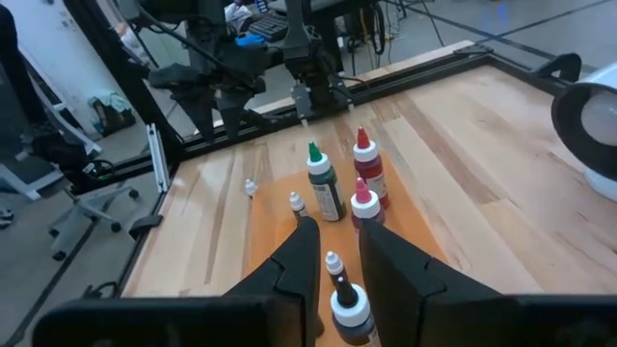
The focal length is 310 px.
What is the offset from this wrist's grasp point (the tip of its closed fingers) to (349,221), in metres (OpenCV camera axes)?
(0.044, 0.042, 0.319)

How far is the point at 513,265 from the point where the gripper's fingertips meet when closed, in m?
0.291

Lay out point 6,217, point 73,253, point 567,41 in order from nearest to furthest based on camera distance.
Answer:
point 73,253 → point 567,41 → point 6,217

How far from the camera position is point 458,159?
18.14 inches

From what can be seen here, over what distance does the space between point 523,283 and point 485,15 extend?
4157 mm

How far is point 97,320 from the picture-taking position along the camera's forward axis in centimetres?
3.5

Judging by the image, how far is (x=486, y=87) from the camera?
23.68 inches

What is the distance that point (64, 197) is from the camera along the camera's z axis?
292.5 cm

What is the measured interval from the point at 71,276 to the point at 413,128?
2305 mm

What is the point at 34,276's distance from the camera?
2.074 meters

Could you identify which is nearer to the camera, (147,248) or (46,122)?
(147,248)

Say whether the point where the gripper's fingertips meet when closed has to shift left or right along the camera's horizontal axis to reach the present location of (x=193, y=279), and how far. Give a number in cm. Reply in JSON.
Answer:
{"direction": "left", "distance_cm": 17.0}

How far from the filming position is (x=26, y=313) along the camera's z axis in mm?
1798

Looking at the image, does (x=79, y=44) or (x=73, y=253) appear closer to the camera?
(x=73, y=253)

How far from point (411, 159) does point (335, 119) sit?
235 mm

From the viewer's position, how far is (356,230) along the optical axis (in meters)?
0.407

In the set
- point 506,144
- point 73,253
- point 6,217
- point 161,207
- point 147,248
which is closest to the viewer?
point 506,144

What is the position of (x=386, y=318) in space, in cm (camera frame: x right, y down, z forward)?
(2.0, 3.6, 8.0)

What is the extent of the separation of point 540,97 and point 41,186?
98.13 inches

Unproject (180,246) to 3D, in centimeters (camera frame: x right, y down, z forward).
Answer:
(-20.4, 11.0, 49.1)

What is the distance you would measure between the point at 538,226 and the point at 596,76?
6.17 inches

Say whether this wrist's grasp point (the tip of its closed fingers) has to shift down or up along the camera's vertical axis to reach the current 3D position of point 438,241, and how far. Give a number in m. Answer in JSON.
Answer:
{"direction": "down", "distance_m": 0.057}

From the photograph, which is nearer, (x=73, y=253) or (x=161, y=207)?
(x=161, y=207)

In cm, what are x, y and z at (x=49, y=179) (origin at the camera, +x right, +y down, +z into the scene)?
(-164.2, 1.9, 195.0)

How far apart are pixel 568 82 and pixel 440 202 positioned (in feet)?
1.107

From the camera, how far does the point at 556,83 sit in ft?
1.691

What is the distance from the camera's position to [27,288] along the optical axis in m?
1.990
